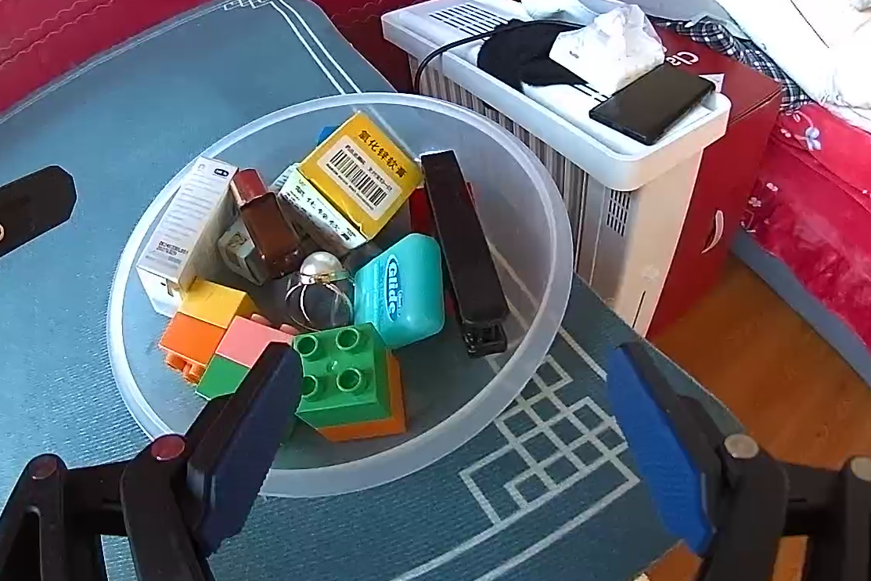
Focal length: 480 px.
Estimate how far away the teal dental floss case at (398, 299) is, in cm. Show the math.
Real size ≈ 4.1 cm
Endpoints: (395, 243), (401, 348)
Apparent size = sqrt((401 - 395)^2 + (348 - 243)^2) = 105 px
Depth = focal length * real size / apparent size = 480 * 4.1 / 105 = 18.7 cm
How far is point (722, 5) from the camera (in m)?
0.82
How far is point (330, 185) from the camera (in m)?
0.20
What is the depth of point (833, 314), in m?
0.81
